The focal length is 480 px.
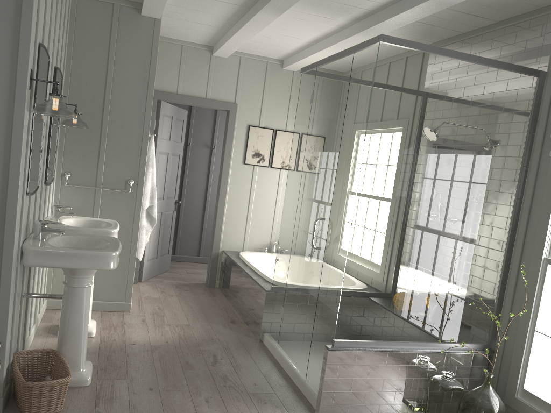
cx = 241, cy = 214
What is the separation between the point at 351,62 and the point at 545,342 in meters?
2.13

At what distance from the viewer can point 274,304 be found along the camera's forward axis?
4035 mm

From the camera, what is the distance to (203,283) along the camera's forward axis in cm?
588

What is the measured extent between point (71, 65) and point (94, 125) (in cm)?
53

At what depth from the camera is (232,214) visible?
569cm

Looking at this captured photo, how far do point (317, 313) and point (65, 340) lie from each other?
5.38ft

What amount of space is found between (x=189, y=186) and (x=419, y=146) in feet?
14.1

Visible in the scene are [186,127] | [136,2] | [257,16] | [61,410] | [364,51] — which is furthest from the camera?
[186,127]

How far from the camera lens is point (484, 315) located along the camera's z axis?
128 inches

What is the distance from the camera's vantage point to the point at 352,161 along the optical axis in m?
2.97

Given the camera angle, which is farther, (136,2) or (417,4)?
(136,2)

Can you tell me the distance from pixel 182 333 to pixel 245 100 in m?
2.82

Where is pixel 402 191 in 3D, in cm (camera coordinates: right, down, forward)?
(99, -14, 296)

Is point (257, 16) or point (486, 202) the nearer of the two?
point (486, 202)

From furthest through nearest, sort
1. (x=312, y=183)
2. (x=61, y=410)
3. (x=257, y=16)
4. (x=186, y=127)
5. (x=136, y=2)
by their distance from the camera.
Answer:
(x=186, y=127) → (x=136, y=2) → (x=257, y=16) → (x=312, y=183) → (x=61, y=410)

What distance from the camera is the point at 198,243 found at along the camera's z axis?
6973 mm

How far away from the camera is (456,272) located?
10.3 ft

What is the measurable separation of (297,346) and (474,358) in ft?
3.95

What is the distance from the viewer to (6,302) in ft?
8.25

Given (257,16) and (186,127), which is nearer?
(257,16)

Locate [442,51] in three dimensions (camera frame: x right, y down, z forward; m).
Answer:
(1.22, -0.99, 2.88)

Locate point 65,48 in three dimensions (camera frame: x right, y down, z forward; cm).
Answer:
(-145, -136, 390)

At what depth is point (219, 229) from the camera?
5.65 meters
